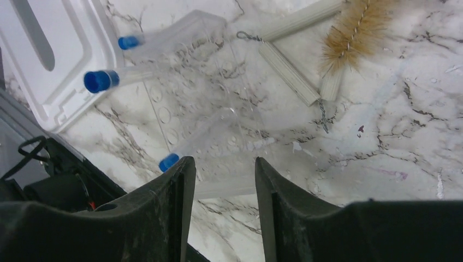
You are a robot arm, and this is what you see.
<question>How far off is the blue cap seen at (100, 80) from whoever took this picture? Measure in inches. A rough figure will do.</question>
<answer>It's roughly 6 inches from the lens.</answer>
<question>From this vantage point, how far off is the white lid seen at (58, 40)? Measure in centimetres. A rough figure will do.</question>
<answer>Depth: 27 centimetres.</answer>
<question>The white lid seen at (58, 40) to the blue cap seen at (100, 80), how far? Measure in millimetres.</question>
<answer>Somewhere around 194 millimetres.</answer>
